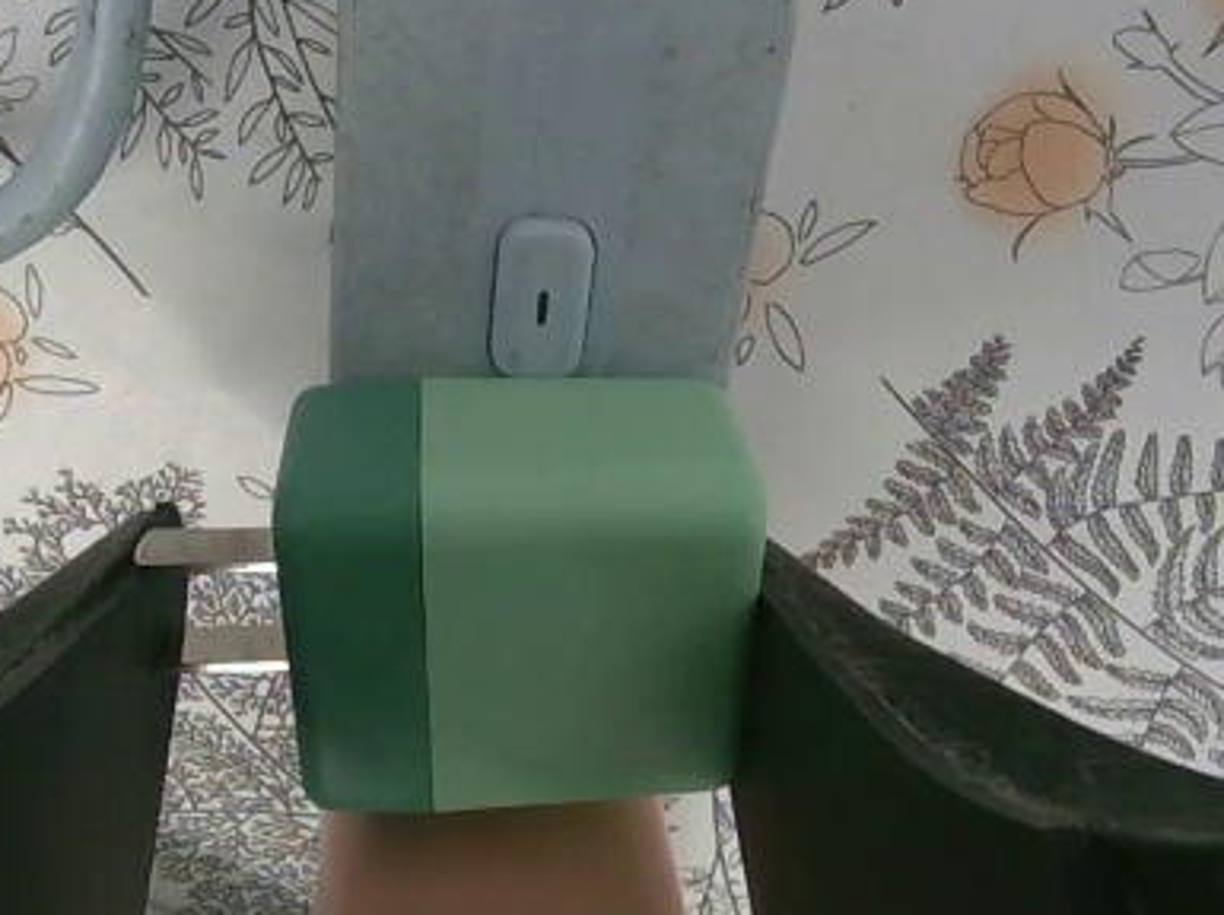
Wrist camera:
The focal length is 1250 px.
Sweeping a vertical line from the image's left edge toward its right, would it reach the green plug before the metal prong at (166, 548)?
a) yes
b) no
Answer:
b
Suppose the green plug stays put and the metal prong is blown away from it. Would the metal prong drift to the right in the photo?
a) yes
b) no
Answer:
b
